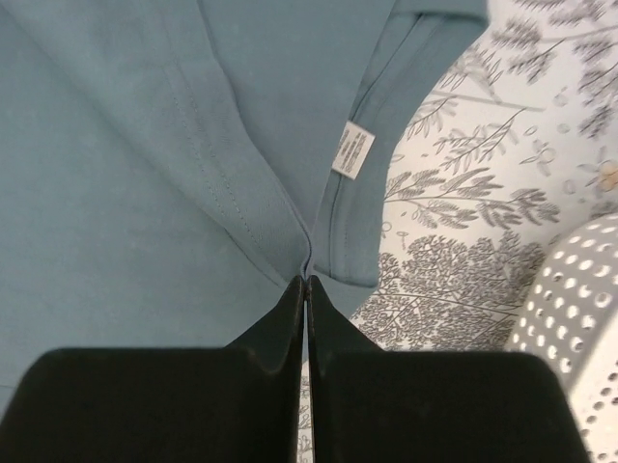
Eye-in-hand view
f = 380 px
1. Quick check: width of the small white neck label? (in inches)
Approximately 0.6 in.
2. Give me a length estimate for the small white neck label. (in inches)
I'd put the small white neck label at 1.0 in.
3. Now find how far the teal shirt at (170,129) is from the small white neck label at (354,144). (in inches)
approx 3.6 in
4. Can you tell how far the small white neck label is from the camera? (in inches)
The depth is 7.7 in.
